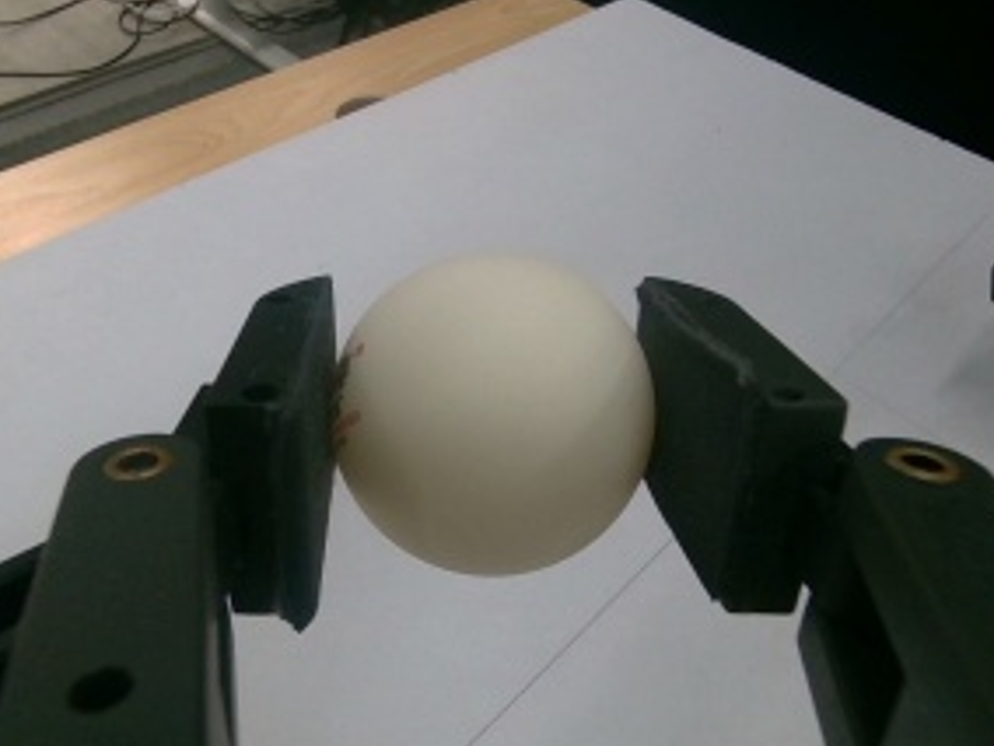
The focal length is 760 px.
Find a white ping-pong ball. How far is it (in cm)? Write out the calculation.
Pixel: (495, 390)
Opposite edges: (337, 415), (652, 415)
Size in the image = 652 - 337 = 315 px
Actual size ≈ 4.3 cm
Distance from the camera = focal length × actual size / size in the image = 760 × 4.3 / 315 = 10.4 cm
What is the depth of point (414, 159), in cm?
43.4
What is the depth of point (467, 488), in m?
0.10
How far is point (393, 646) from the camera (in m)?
0.25
